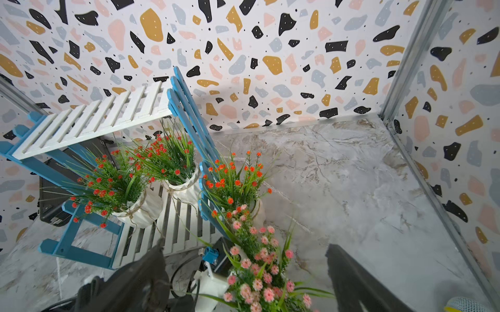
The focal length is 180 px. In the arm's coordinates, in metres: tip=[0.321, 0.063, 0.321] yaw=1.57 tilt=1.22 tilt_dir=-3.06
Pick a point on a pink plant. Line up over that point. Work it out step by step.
Pink plant: at (268, 291)
Going straight down, the gripper lands at: (272, 290)
Error right in the picture ≈ -0.005 m
Error up in the picture ≈ -0.001 m
Picture right, in the arm's axes = (cos(yaw), sin(yaw)) = (cos(1.57), sin(1.57)) = (0.001, 1.000)
Picture up, in the arm's axes = (-sin(yaw), cos(yaw)) = (-1.000, 0.001)
Move = error right × picture right + error up × picture up = -0.005 × (0.001, 1.000) + (-0.001) × (-1.000, 0.001) = (0.001, -0.005) m
New position = tip + move = (0.321, 0.063) + (0.001, -0.005) = (0.322, 0.058) m
Distance to move = √(0.001² + (-0.005)²) = 0.005 m
Lined up already (within 0.02 m)? 0.005 < 0.02, so yes
